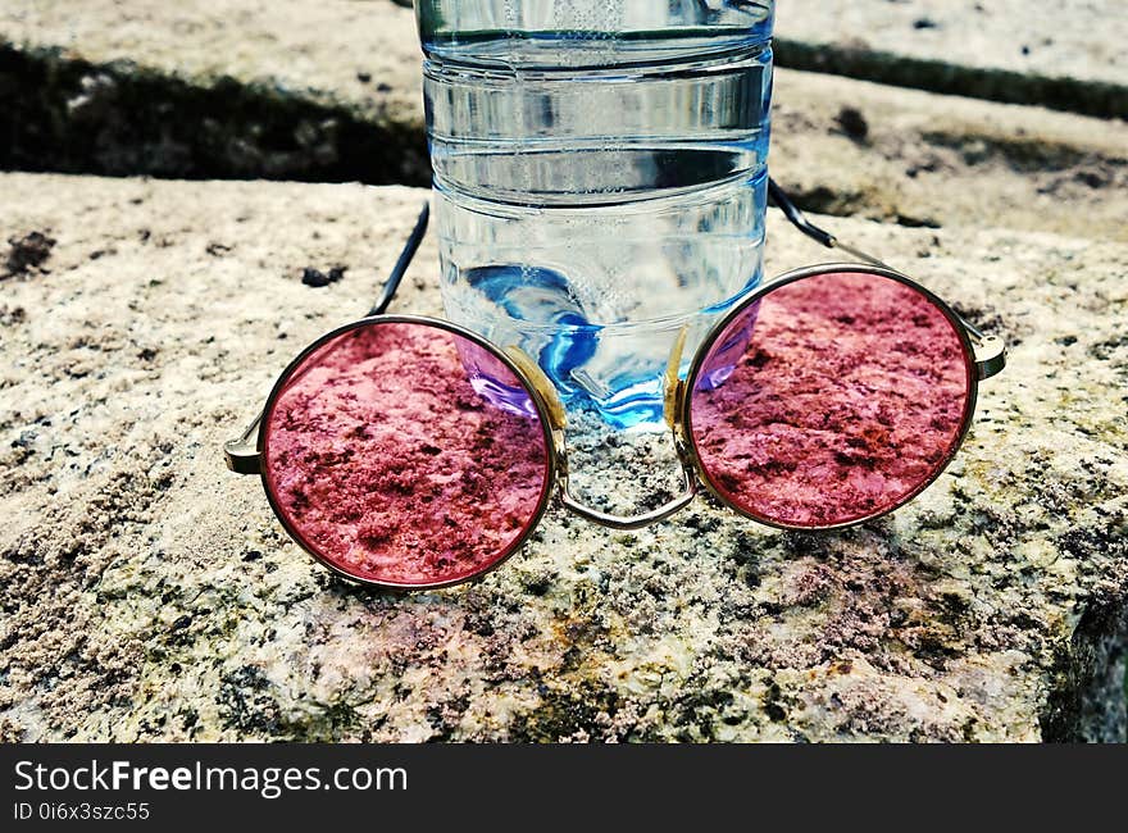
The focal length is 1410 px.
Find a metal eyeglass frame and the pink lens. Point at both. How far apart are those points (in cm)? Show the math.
Metal eyeglass frame: pixel (678, 391), depth ≈ 24.4 cm
Pink lens: pixel (831, 400), depth ≈ 26.2 cm
Difference in the image plane ≈ 3.0 cm
Depth difference = 26.2 - 24.4 = 1.8 cm
Distance = sqrt(difference in the image plane^2 + depth difference^2) = sqrt(3.0^2 + 1.8^2) = 3.5 cm
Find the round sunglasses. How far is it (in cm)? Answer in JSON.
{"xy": [494, 419], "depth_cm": 25.8}
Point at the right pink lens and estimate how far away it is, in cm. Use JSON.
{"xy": [405, 455], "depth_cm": 24.9}
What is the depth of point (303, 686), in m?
0.224
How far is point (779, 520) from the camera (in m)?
0.245
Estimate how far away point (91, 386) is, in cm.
29.7
